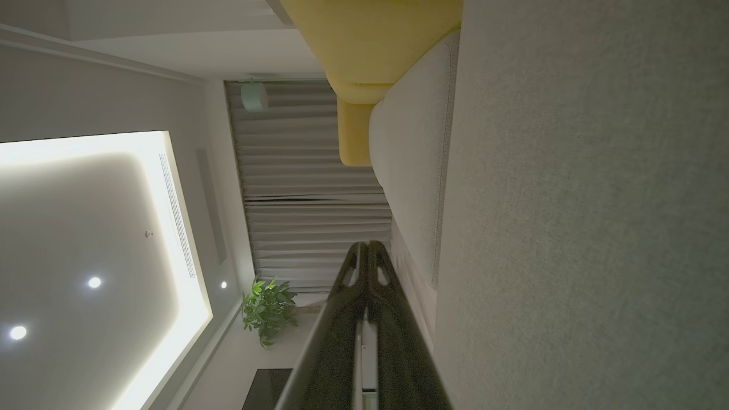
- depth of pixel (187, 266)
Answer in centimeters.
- 304.9 centimeters or so.
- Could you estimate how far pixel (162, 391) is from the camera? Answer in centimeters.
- The depth is 248.2 centimeters.
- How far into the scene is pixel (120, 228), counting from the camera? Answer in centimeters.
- 222.9 centimeters.
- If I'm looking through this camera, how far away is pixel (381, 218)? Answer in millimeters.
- It's roughly 3988 millimeters from the lens.
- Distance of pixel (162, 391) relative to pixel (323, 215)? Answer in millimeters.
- The distance is about 2585 millimeters.
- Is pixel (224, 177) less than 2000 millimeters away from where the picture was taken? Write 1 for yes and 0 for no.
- 0
